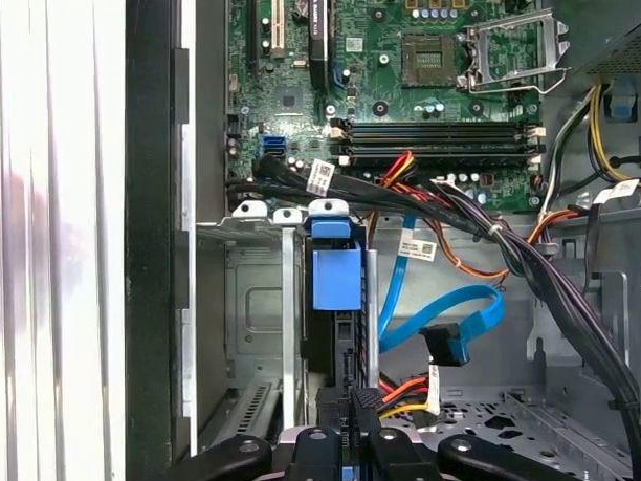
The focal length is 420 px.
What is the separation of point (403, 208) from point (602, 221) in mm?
118

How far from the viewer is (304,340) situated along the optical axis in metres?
0.185

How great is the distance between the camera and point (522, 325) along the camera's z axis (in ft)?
1.101

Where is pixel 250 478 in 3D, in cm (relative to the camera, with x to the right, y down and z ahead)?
(-1.7, 5.8, 9.9)

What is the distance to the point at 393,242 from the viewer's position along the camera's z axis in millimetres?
332

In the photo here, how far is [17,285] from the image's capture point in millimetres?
341

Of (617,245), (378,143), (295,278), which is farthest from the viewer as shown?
(378,143)

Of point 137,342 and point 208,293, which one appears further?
point 208,293

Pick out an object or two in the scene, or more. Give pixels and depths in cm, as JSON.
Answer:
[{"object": "seated disk", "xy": [334, 277], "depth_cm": 18.1}, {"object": "green motherboard", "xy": [405, 96], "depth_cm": 32.6}]

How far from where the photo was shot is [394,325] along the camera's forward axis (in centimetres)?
33.6

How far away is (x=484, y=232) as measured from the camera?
26.2 cm

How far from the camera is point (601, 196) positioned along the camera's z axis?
25.3 centimetres

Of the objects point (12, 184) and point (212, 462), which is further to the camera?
point (12, 184)

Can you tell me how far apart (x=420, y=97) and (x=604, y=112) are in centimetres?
15.2

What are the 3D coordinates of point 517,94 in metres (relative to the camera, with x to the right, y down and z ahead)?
(0.151, -0.111, 0.318)

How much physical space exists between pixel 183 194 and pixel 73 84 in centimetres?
25.6

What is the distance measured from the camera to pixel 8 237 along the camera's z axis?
34.3 centimetres

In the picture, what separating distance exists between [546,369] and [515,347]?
0.026 meters
